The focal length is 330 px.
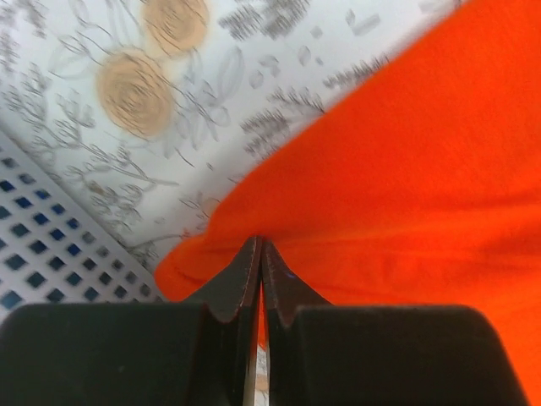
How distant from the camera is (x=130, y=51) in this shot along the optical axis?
143mm

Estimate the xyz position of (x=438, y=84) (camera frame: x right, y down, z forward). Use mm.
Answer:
(63, -44, 118)

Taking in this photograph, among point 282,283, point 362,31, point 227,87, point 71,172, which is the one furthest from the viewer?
point 71,172

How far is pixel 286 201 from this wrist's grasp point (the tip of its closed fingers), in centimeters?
2.3

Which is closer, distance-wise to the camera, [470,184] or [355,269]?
[470,184]

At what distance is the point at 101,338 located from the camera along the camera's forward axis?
3.2 cm

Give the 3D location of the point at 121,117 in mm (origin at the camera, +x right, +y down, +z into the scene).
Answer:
(-69, -43, 161)

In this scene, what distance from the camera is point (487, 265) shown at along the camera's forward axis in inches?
5.59

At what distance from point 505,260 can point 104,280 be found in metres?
0.186

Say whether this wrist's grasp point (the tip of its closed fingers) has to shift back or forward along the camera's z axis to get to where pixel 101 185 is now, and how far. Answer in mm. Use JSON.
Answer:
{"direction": "forward", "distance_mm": 36}

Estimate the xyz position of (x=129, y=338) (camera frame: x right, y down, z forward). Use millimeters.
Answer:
(-13, 13, 32)

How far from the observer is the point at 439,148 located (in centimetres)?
12.7

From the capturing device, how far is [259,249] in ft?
0.421

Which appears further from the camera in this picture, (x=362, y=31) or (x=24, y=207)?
(x=24, y=207)

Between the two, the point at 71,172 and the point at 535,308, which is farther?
the point at 71,172

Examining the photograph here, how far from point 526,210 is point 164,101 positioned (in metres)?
0.157

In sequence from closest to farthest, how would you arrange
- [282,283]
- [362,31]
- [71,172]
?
[282,283], [362,31], [71,172]

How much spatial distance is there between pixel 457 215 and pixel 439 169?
0.071ft

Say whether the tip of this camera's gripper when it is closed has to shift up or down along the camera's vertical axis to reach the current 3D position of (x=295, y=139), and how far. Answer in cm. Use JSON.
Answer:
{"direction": "up", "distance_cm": 4.7}

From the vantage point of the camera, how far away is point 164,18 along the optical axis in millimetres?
133

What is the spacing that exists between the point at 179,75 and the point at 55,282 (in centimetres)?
10.5

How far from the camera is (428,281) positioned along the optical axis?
0.489 ft

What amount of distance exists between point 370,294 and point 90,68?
0.551 feet

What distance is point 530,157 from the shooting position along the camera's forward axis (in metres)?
0.120

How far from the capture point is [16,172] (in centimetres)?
16.3

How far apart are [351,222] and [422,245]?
3.3 cm

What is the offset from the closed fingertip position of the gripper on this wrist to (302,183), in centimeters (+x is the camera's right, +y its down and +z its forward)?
(1.8, -2.8, -0.4)
